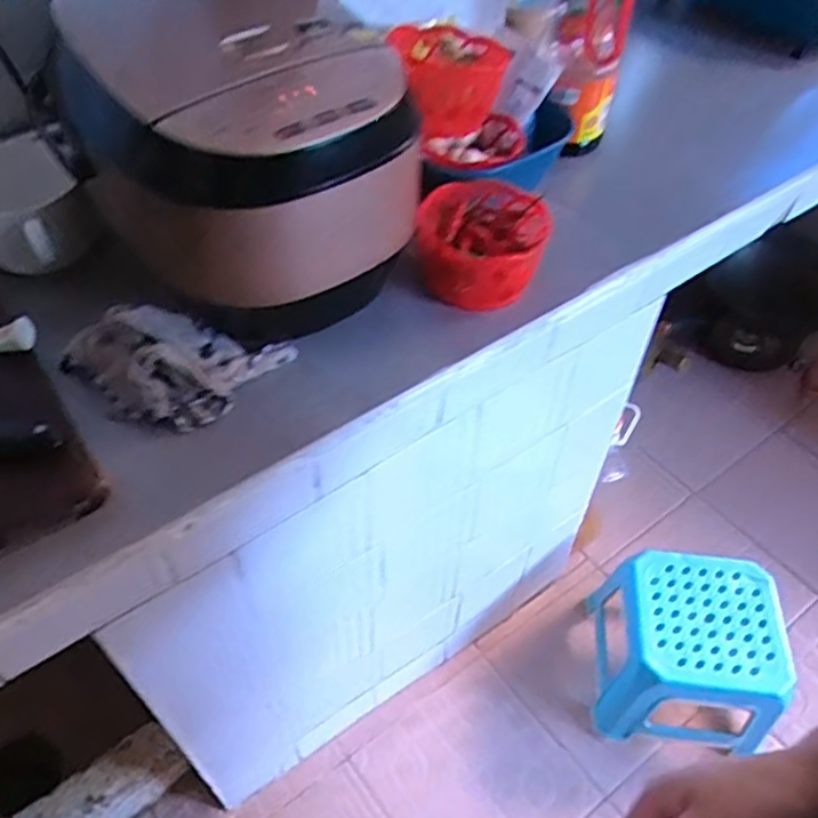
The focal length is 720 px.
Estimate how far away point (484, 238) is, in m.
0.69
